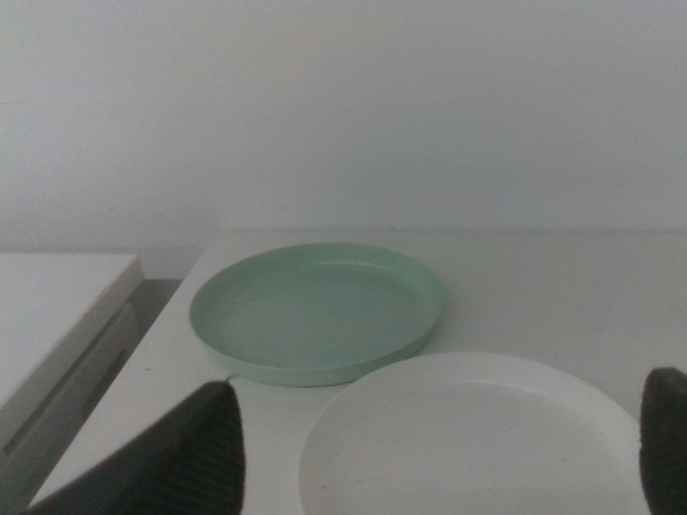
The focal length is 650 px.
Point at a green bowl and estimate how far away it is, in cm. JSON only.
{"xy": [320, 311], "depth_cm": 49.8}
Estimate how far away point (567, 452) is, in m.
0.36
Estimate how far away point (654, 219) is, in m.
0.66
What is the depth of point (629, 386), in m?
0.41
